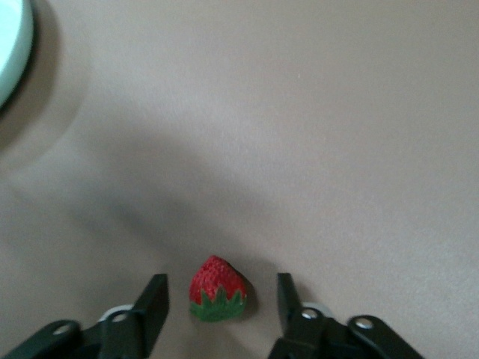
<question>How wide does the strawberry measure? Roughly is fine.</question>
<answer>Roughly 3 centimetres.</answer>
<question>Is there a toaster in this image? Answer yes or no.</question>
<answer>No.</answer>
